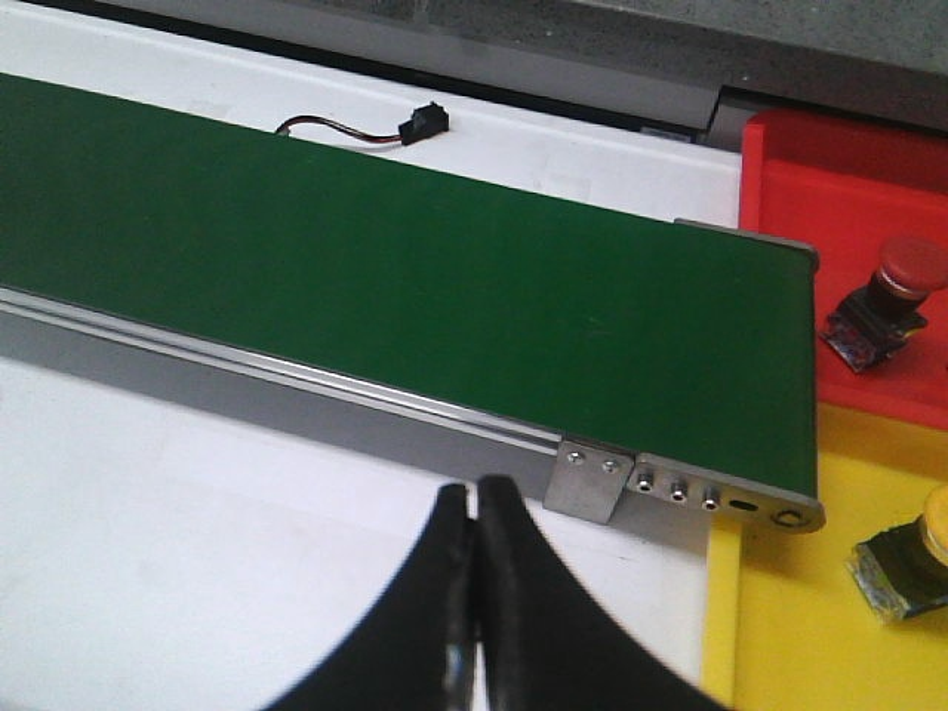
To blur out the part of the yellow tray at (794, 640) for privacy, which half of the image can stay sharp, left or right?

Left.

Which edge of the photo, right or left, is the yellow tray at (794, 640) farther from?

Left.

